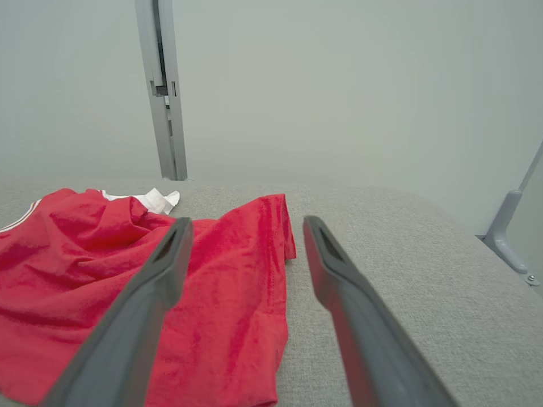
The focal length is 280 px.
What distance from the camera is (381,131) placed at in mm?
758

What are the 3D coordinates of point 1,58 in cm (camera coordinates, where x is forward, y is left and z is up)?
(60.1, 67.4, 36.8)

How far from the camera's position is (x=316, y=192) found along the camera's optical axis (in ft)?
1.544

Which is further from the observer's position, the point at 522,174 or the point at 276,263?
the point at 522,174

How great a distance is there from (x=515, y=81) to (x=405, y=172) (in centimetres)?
31.8

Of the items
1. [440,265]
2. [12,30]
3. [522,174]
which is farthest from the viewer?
[522,174]

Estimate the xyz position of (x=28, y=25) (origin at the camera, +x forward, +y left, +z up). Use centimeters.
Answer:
(57.5, 57.5, 42.5)

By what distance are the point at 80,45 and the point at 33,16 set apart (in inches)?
4.81

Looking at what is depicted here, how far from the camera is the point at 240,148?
2.479 feet

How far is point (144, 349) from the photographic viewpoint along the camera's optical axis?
6.2cm

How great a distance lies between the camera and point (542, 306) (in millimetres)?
306

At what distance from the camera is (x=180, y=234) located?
0.094 meters

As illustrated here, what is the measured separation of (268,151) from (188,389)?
2.109ft

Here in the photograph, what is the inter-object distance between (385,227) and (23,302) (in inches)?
16.26

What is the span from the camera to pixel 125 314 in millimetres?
63

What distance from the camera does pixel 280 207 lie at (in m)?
0.272

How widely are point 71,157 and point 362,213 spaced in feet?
2.581

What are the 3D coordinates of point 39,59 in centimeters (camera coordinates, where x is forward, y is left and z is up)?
(61.2, 57.3, 35.9)

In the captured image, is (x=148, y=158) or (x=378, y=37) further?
(x=148, y=158)

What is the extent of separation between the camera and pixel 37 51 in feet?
1.975

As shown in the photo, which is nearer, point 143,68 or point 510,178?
point 143,68

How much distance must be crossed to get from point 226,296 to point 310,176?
622 mm

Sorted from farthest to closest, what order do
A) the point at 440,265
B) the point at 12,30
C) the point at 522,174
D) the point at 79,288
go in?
the point at 522,174 → the point at 12,30 → the point at 440,265 → the point at 79,288
